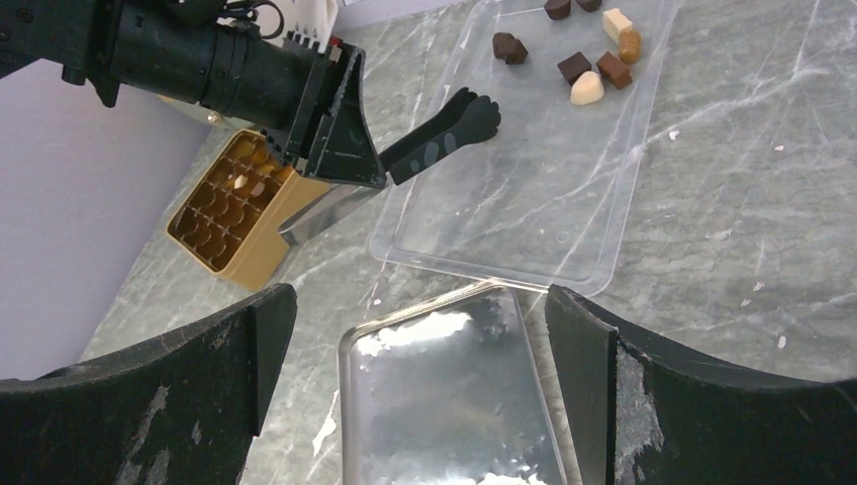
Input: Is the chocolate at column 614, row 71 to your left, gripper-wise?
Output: no
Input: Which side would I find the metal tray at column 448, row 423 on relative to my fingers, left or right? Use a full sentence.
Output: The lateral correction needed for the metal tray at column 448, row 423 is to the right.
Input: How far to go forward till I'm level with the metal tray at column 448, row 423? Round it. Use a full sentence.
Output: In the pointing direction, the distance still to close between the jaws and the metal tray at column 448, row 423 is 3 cm.
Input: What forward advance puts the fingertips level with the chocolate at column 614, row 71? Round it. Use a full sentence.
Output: Only counting the approach direction, the chocolate at column 614, row 71 is forward of the fingertip plane by 31 cm.
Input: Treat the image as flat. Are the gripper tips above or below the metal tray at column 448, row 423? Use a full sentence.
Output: In the image, the gripper tips are above the metal tray at column 448, row 423.
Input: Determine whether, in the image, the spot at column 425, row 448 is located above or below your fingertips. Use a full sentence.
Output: The spot at column 425, row 448 appears below the fingertips in the image.
